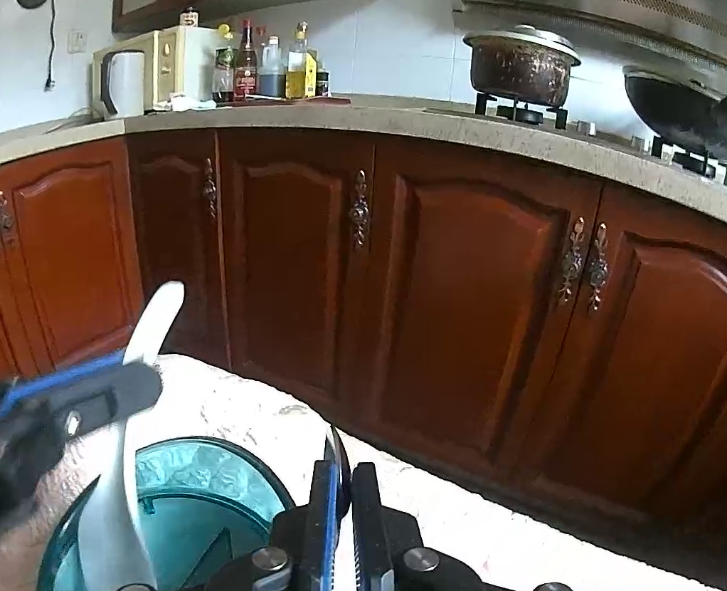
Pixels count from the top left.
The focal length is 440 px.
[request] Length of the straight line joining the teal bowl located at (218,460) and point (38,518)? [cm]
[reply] 22.5
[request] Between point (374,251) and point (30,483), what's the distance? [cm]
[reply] 80.5
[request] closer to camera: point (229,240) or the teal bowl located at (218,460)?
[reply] teal bowl located at (218,460)
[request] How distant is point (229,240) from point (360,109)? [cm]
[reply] 47.9
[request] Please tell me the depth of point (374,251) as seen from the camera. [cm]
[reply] 86.0
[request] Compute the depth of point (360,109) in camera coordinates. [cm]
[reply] 74.7
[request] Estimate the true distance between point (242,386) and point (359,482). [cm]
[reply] 26.8
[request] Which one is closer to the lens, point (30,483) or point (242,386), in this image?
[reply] point (30,483)
